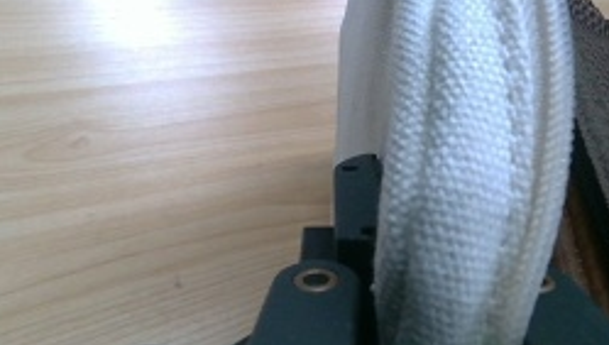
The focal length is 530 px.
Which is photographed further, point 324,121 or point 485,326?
point 324,121

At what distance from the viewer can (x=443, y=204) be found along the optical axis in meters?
0.067

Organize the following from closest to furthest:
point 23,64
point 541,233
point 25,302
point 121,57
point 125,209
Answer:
point 541,233
point 25,302
point 125,209
point 23,64
point 121,57

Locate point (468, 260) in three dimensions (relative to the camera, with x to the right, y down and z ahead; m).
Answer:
(0.021, 0.011, 0.066)

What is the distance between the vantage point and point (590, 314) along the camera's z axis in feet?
0.221

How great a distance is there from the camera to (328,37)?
0.379 m

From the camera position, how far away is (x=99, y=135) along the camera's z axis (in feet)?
0.880

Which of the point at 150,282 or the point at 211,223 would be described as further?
the point at 211,223

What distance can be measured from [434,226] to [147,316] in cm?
16.3

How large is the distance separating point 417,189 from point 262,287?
0.164 meters

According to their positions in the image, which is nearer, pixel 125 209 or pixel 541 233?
pixel 541 233

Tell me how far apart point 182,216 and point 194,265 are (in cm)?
2.7

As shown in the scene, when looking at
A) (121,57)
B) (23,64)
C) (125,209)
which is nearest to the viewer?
(125,209)

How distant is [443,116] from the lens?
68 mm

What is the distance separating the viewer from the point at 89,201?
238 millimetres

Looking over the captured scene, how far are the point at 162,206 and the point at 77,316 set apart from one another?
0.200 ft

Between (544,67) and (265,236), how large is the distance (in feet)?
0.612

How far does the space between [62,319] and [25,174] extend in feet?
0.249

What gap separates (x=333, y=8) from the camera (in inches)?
16.25

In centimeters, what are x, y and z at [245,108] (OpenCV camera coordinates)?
(-3.2, -3.5, 30.4)

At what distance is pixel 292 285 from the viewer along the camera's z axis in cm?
7.7

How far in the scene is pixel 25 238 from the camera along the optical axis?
0.219m

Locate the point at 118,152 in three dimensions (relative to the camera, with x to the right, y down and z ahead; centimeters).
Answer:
(-8.7, -0.9, 26.2)
